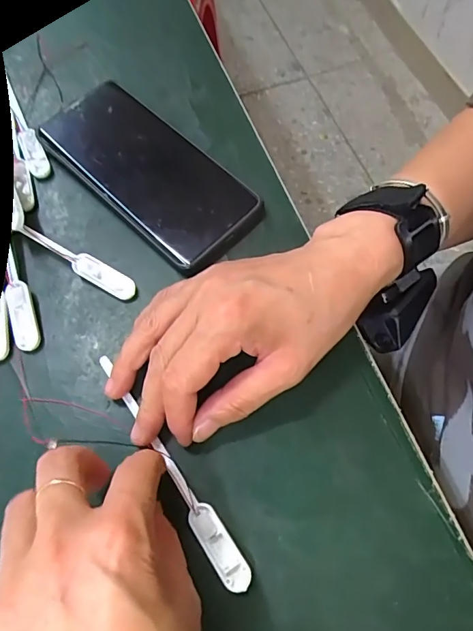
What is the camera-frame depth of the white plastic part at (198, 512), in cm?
24.8
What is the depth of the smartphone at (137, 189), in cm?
31.9
